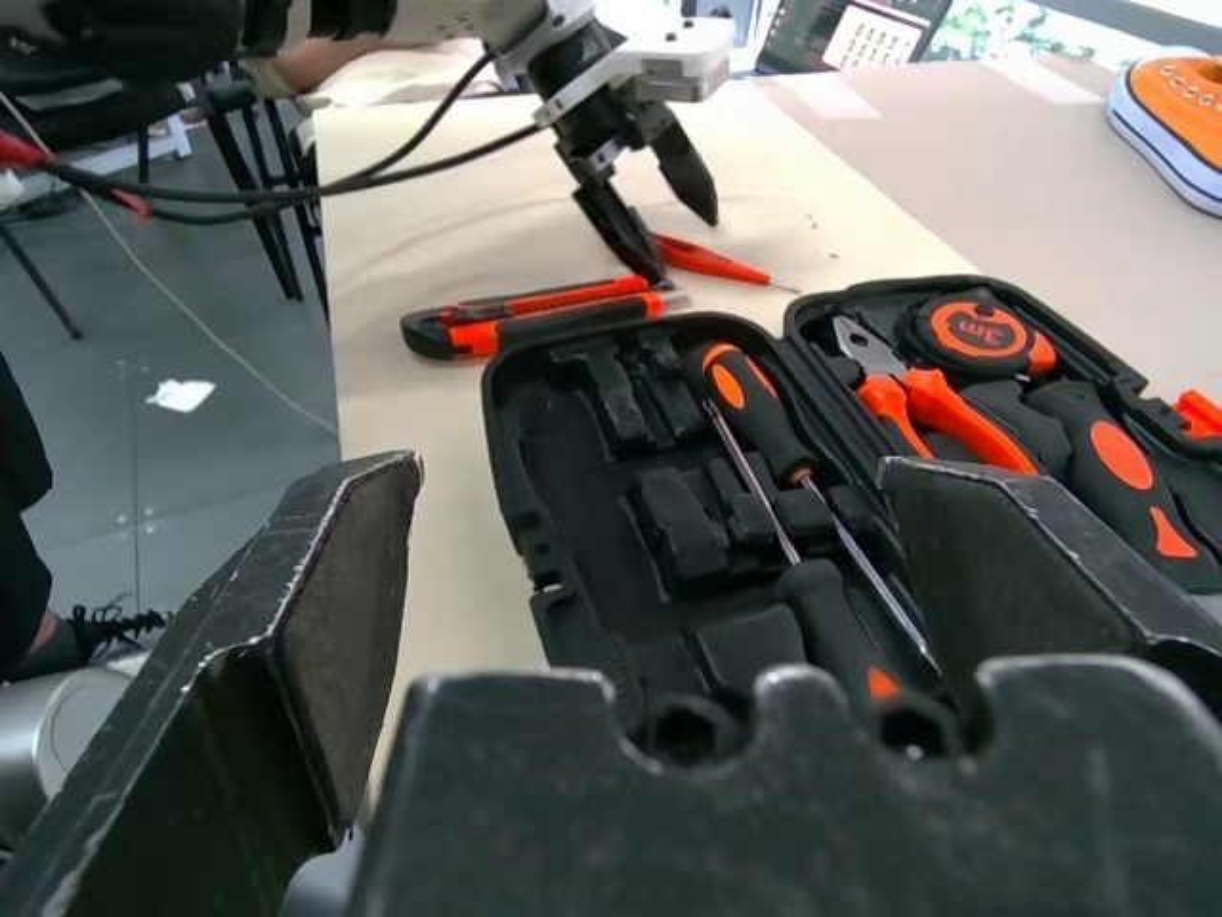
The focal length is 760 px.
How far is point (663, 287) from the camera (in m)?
0.43
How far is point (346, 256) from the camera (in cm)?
45.7
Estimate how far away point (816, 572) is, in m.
0.26
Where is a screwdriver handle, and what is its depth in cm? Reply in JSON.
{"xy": [722, 371], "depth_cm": 34.2}
